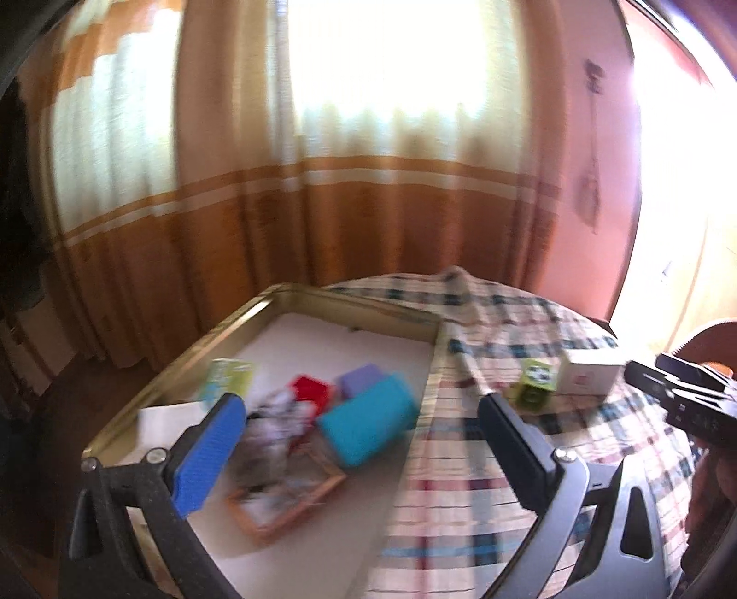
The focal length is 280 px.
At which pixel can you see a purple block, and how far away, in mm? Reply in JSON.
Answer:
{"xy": [361, 378], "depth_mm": 229}

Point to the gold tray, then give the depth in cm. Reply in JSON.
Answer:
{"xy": [193, 355], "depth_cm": 21.6}

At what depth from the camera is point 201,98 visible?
1.379ft

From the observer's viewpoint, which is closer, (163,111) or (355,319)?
(355,319)

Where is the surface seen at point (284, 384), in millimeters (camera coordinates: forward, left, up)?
(245, 69, -63)

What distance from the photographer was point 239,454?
0.429ft

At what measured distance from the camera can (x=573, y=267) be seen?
28.34 inches

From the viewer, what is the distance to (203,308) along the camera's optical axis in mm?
692

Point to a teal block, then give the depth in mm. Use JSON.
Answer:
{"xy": [368, 428], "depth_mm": 166}

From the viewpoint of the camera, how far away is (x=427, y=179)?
1.879 feet

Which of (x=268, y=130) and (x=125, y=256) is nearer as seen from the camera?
(x=268, y=130)

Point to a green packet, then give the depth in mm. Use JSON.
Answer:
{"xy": [228, 375], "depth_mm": 213}

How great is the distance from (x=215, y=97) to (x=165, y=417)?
26.50 inches

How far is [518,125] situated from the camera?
0.448 metres

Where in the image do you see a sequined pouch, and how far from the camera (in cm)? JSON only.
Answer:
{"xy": [276, 424], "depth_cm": 14.5}

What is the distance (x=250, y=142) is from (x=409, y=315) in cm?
58.9

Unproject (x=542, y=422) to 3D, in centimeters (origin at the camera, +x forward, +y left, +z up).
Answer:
(20.4, -16.7, -9.8)

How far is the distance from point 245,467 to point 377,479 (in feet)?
0.293

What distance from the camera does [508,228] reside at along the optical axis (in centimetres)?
58.6

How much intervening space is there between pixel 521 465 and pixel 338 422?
11.6 centimetres

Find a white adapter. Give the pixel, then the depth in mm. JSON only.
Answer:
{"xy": [170, 414], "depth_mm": 148}

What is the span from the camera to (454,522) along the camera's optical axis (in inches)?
5.70

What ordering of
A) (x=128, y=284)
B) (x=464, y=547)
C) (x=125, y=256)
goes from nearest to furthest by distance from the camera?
(x=464, y=547) → (x=125, y=256) → (x=128, y=284)
